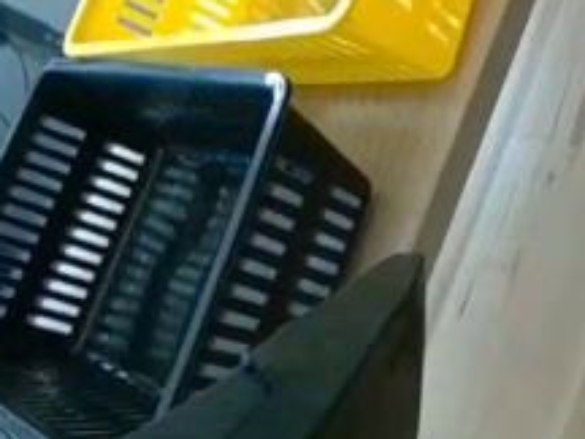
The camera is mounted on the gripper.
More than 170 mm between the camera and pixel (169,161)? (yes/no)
Yes.
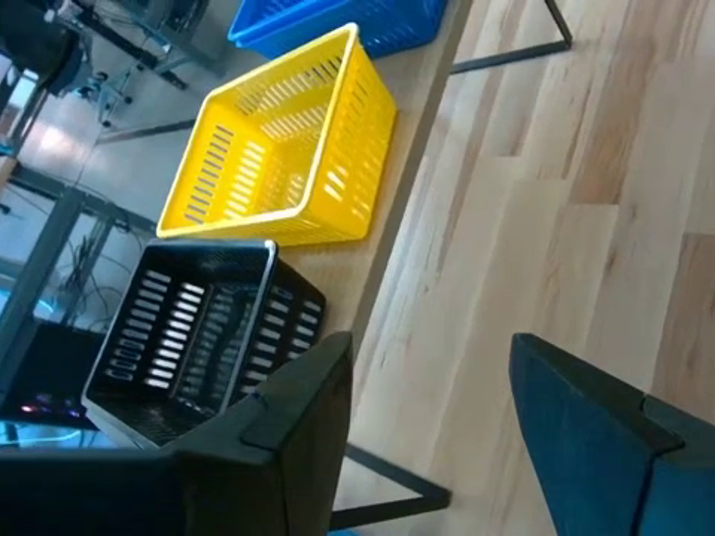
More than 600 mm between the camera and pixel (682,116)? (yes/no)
No.
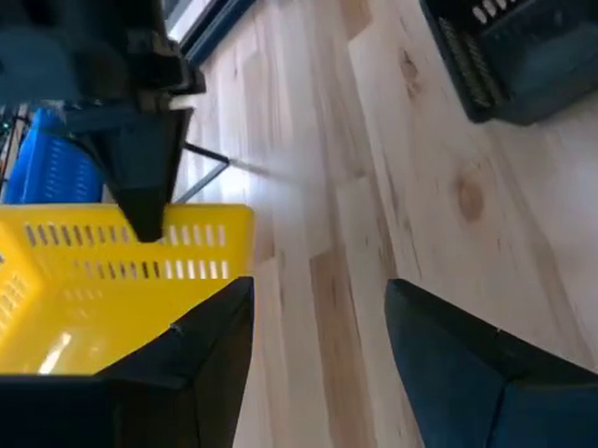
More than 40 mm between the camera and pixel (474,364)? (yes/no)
Yes.
